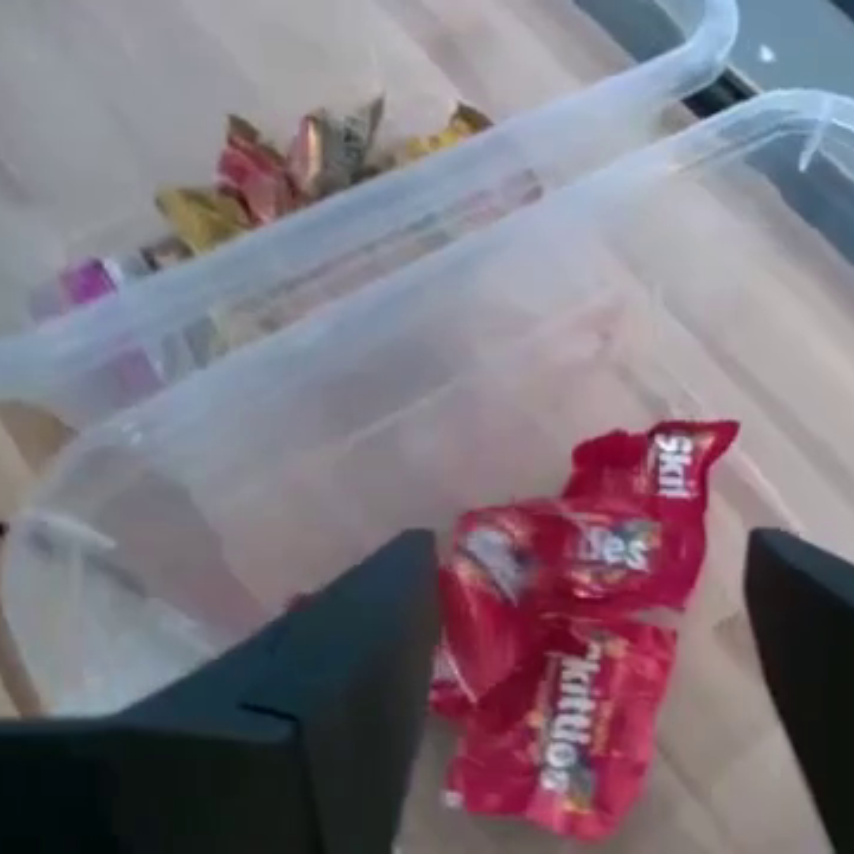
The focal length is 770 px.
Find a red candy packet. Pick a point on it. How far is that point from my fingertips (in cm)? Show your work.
Where the fingertips would meet: pixel (604, 560), depth ≈ 10.9 cm
Red candy packet: pixel (553, 750), depth ≈ 27.1 cm
Ahead = object depth − fingertip depth = 27.1 − 10.9 = 16.2 cm
Right of the fingertips ≈ -0.2 cm
Down from the fingertips ≈ 9.5 cm
Straight-line distance = √(ahead² + right² + down²) = √(16.2² + (-0.2)² + 9.5²) = 18.8 cm
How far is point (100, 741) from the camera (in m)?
0.03
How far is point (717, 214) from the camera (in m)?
0.39
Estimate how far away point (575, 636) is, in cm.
28.8
